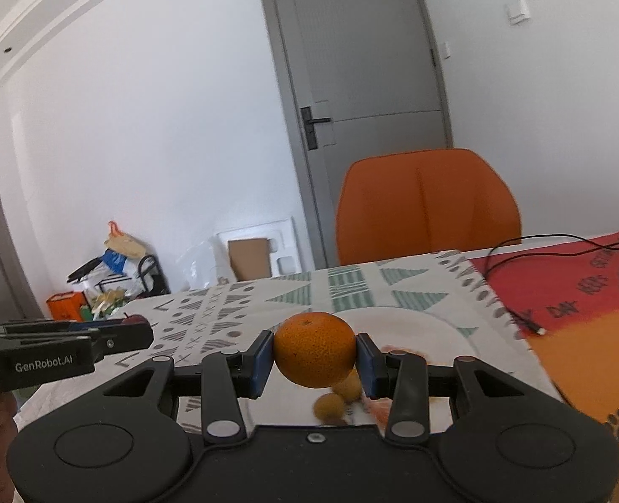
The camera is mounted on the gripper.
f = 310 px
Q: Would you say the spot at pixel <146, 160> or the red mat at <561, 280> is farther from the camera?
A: the spot at pixel <146, 160>
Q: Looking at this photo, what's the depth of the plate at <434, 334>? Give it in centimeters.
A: 28.3 cm
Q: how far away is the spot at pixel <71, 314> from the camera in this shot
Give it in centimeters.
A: 192.5 cm
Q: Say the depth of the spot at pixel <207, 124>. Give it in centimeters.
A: 159.1 cm
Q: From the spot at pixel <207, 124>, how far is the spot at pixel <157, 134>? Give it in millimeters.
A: 332 mm
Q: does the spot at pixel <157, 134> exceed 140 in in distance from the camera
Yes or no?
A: no
